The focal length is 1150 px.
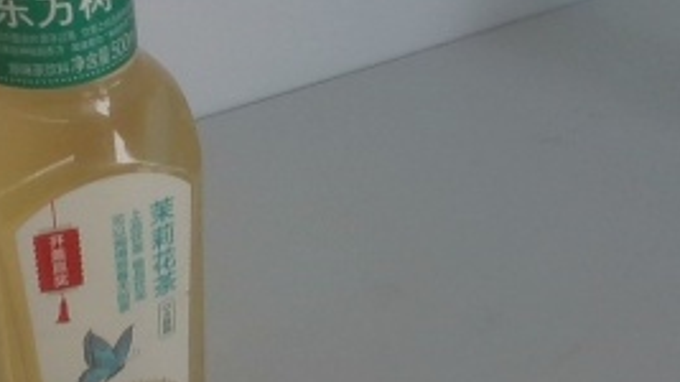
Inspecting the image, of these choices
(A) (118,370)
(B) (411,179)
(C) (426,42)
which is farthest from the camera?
(C) (426,42)

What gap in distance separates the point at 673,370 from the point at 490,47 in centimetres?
23.9

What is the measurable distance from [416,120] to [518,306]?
0.436ft

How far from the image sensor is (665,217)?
0.491 metres

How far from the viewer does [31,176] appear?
10.21 inches

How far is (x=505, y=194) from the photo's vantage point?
500 millimetres

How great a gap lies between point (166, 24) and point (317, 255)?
0.122 m

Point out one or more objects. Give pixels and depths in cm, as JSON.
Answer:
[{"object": "bottle", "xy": [77, 258], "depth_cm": 27.3}]

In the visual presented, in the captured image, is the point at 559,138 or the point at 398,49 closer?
the point at 559,138

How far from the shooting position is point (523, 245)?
471 mm

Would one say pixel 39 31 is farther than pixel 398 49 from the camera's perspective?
No

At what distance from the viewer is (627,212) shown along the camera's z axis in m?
0.492

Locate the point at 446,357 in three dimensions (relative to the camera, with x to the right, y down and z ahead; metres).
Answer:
(0.039, 0.060, 0.414)

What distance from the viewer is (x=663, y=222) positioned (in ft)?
1.601

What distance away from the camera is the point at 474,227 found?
47.9 centimetres

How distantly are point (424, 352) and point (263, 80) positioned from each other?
0.182m

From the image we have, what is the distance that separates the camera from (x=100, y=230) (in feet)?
0.894

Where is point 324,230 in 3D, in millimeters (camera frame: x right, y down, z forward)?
(-6, 16, 472)
